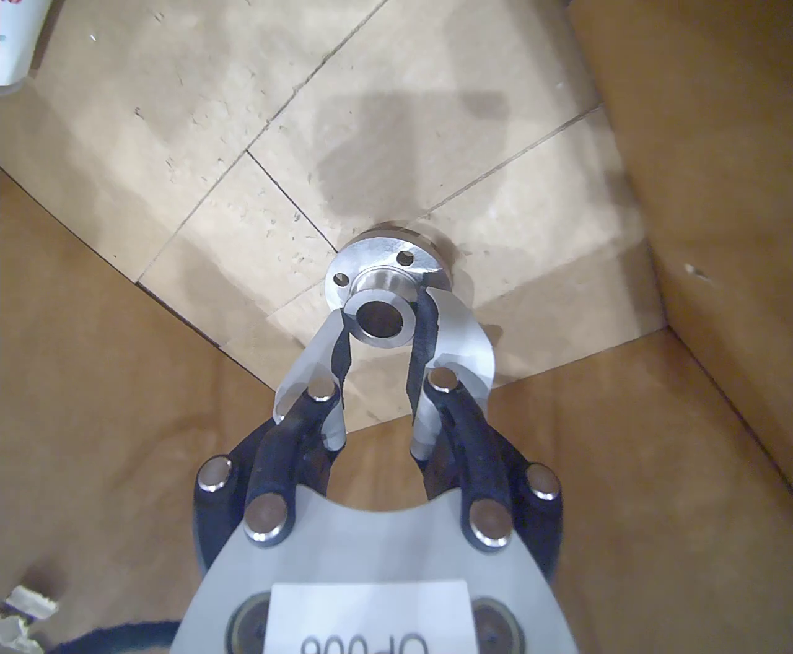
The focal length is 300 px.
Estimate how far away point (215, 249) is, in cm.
14.9
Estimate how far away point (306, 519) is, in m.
0.06
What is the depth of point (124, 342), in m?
0.15
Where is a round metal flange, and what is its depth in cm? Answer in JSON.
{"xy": [373, 280], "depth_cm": 12.2}
